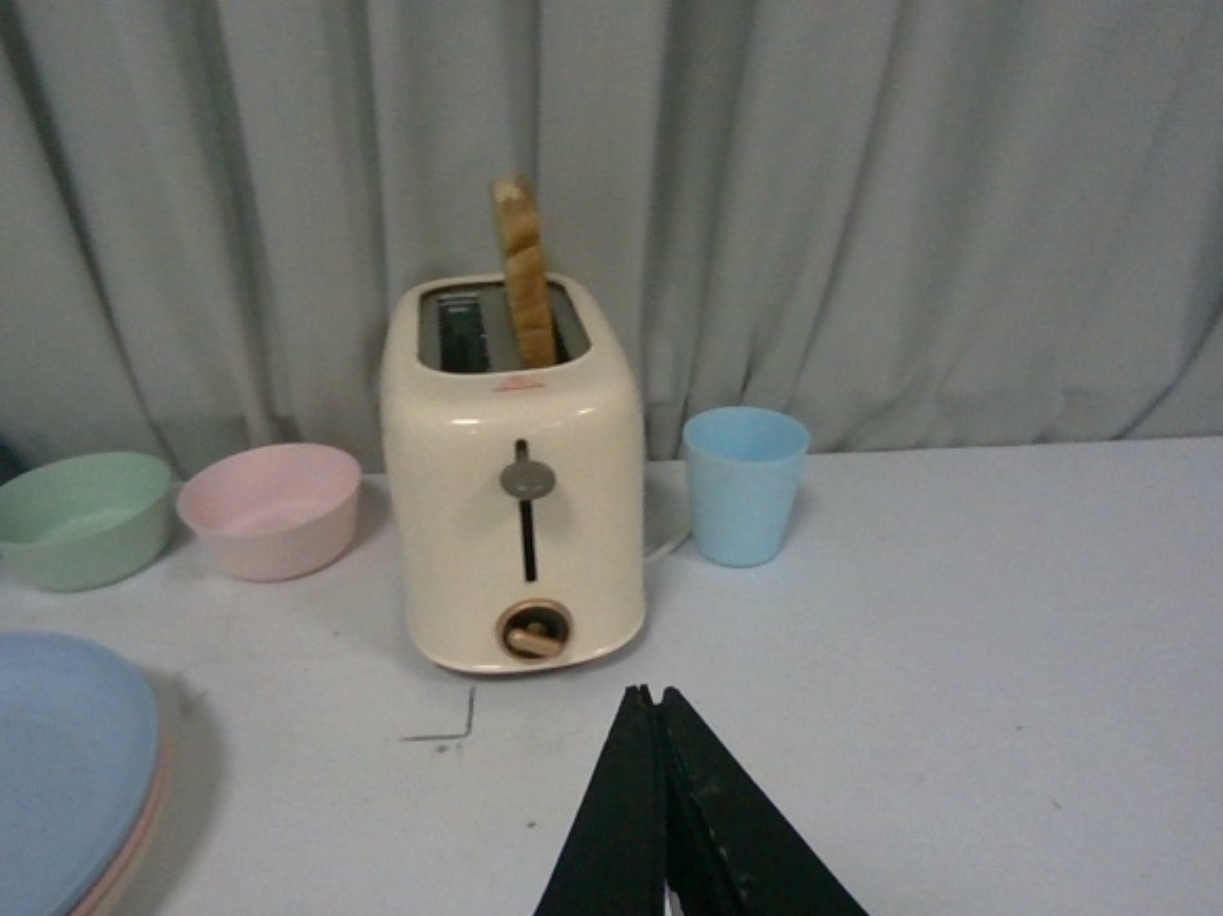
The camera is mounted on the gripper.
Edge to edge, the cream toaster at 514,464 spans 12.3 centimeters.
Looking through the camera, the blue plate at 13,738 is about 41.7 centimeters away.
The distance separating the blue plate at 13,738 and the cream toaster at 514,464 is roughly 29.0 centimeters.
